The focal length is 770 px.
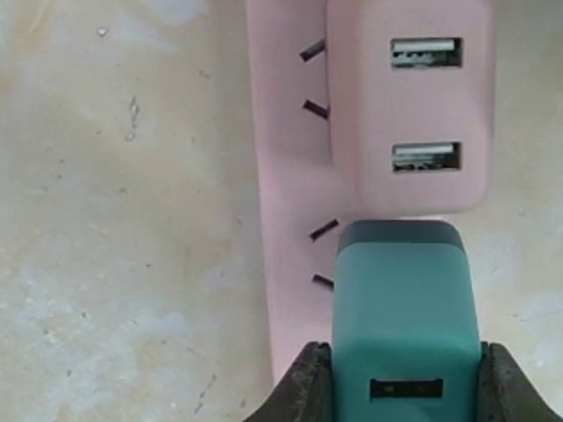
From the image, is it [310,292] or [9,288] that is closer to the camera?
[310,292]

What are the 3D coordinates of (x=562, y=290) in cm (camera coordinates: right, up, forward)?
(8.5, -2.4, 22.3)

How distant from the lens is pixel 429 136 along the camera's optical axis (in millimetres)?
134

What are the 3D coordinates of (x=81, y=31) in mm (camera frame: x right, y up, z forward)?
(-47, 43, 201)

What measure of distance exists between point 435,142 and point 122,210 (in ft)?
0.341

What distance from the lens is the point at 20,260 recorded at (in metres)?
0.216

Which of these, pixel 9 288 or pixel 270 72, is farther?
pixel 9 288

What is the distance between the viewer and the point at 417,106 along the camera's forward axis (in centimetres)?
13.3

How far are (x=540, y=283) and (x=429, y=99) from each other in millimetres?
111

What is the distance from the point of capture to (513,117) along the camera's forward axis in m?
0.209

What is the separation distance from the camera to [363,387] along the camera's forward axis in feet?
0.423

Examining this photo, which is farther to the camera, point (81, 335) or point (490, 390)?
point (81, 335)

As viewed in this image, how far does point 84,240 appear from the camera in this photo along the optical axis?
0.215m

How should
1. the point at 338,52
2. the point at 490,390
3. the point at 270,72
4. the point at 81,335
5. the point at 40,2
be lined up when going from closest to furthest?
the point at 490,390 → the point at 338,52 → the point at 270,72 → the point at 40,2 → the point at 81,335

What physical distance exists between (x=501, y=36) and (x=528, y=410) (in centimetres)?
12.8

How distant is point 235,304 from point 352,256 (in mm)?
80

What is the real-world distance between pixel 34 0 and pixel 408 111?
10.8 cm

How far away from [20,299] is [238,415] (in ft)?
0.225

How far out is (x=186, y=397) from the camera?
0.752 feet

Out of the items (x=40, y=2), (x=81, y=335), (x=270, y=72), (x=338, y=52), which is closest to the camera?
(x=338, y=52)

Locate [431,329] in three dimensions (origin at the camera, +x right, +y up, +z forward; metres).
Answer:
(0.025, -0.020, 0.126)

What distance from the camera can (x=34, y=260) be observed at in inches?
8.52

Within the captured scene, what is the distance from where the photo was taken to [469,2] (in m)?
0.129
